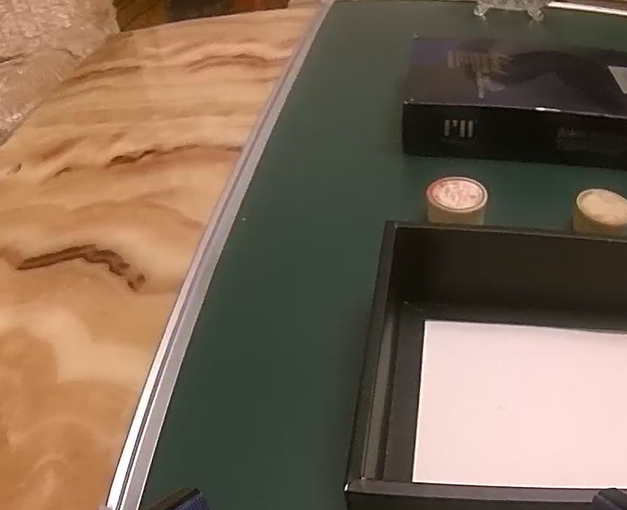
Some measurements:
Relative to the camera, the spot at pixel [275, 311] sits at a depth of 35.8cm.
Ranking the spot at pixel [77, 375] and the spot at pixel [53, 504] by depth, the farther comes out as the spot at pixel [77, 375].
Between the spot at pixel [211, 477] and the spot at pixel [320, 24], the one more in the foreground is the spot at pixel [211, 477].
In this image, the depth of the spot at pixel [490, 160] is roughly 46.3cm.
The distance from the camera to the spot at pixel [581, 186] is 42.8cm.
A string stretched from the spot at pixel [77, 375] to the spot at pixel [211, 477] would measure 13.3cm.
